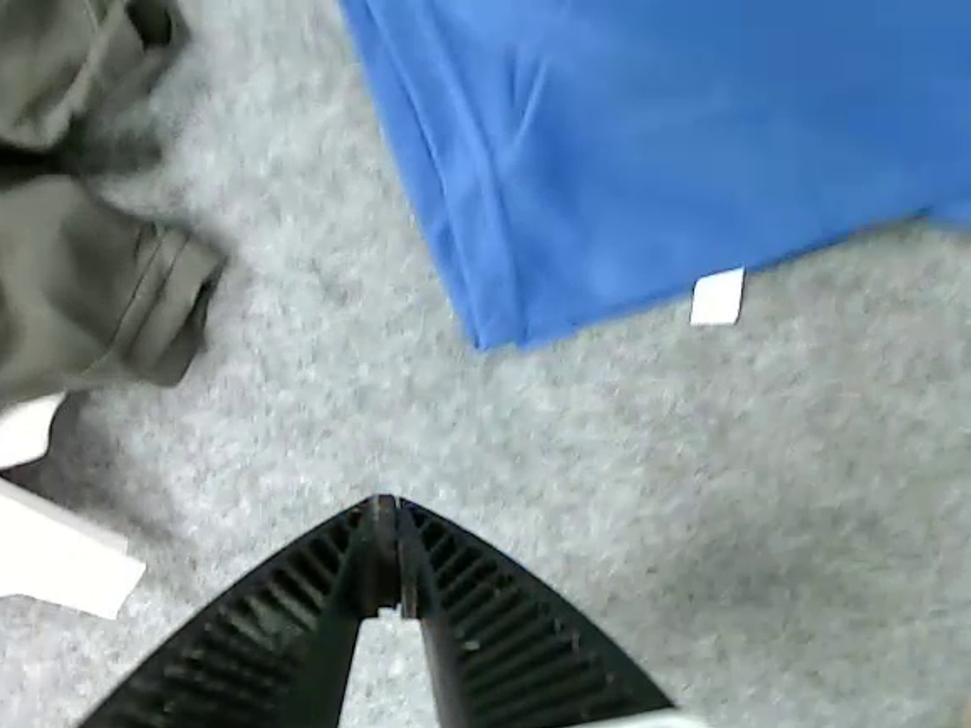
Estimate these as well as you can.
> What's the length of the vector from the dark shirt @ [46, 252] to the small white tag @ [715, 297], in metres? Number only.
0.196
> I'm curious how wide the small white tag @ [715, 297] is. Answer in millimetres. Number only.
15
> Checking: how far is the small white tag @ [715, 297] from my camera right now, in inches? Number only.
9.3
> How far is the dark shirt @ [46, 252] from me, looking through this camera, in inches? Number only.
8.2
